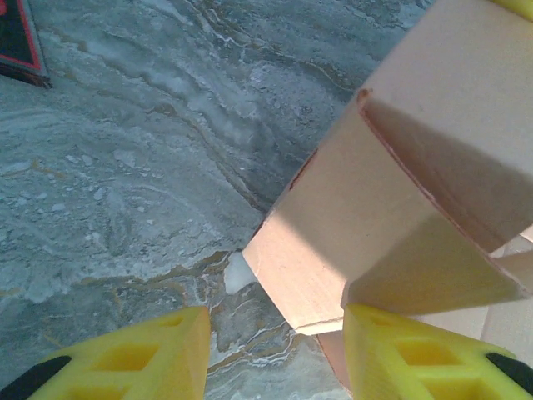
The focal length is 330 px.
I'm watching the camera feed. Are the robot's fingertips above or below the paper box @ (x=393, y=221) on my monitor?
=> Below.
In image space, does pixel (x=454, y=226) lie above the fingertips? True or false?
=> True.
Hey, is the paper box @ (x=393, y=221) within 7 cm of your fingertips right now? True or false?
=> True.
